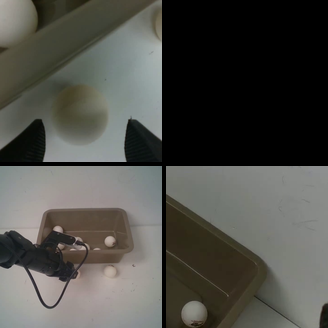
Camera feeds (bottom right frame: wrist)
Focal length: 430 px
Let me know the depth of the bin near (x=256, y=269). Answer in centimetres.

It's 65.3 centimetres away.

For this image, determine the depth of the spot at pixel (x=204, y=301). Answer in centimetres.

Its depth is about 69.9 centimetres.

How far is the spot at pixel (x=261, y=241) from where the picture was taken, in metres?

It's roughly 0.651 metres from the lens.

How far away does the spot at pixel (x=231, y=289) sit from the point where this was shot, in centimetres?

I'd estimate 70.6 centimetres.

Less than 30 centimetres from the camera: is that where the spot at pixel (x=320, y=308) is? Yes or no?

No

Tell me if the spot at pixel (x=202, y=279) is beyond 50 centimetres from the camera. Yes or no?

Yes

